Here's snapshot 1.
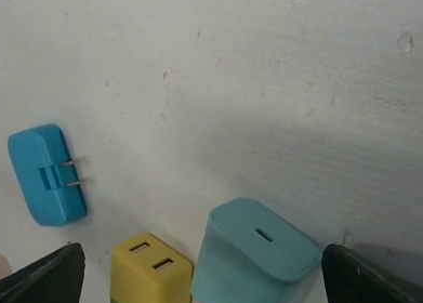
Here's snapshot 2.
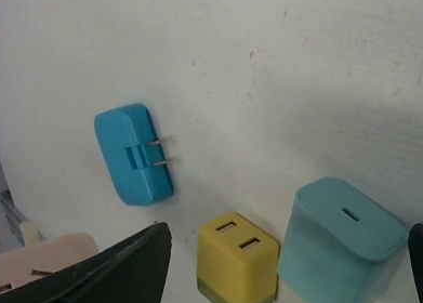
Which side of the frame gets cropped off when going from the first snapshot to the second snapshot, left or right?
right
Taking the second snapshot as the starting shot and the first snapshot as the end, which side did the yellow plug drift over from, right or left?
right
